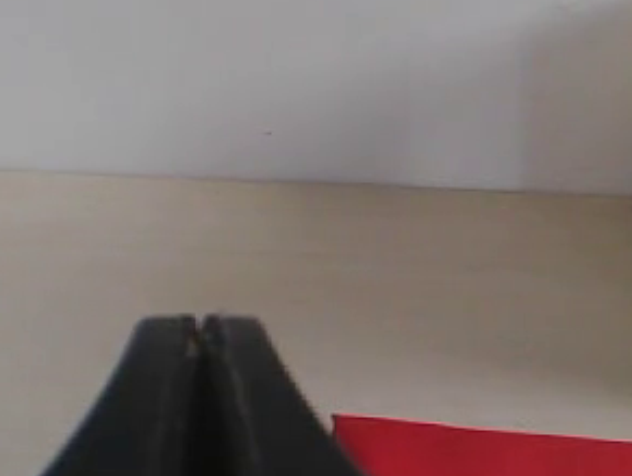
Between point (418, 188) and point (415, 353), which is further from where the shot was taken?
Point (418, 188)

the depth at point (344, 155)?
60.4 cm

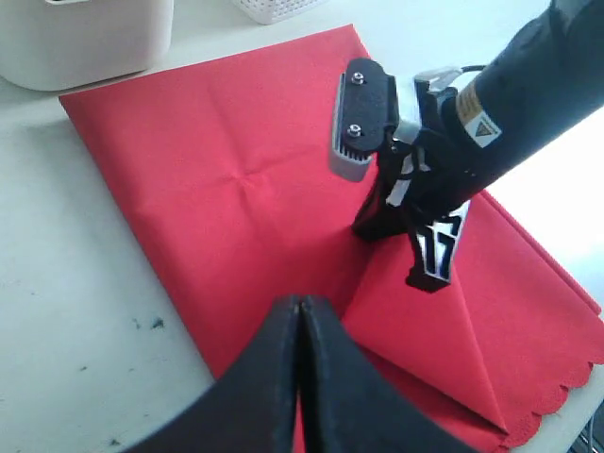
Between point (322, 229) and point (184, 16), which is further from where the shot was taken?
Point (184, 16)

the depth at point (276, 317)?
10.2 cm

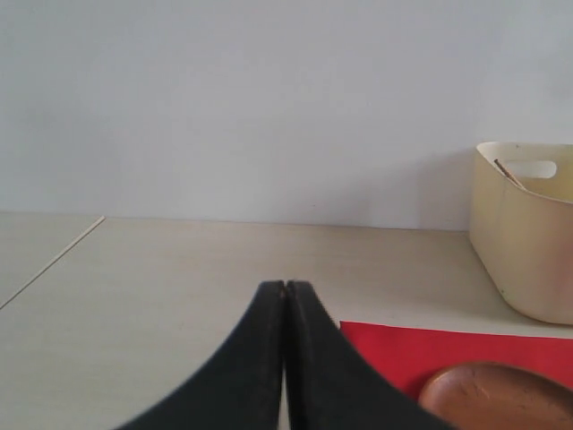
Between point (74, 331) and point (91, 221), which is further from where the shot was taken?
Point (91, 221)

the depth at point (213, 336)?
45.4 cm

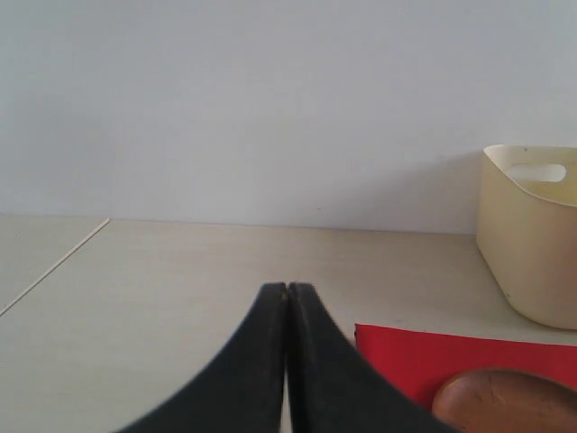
the depth at point (192, 24)?
52.5 cm

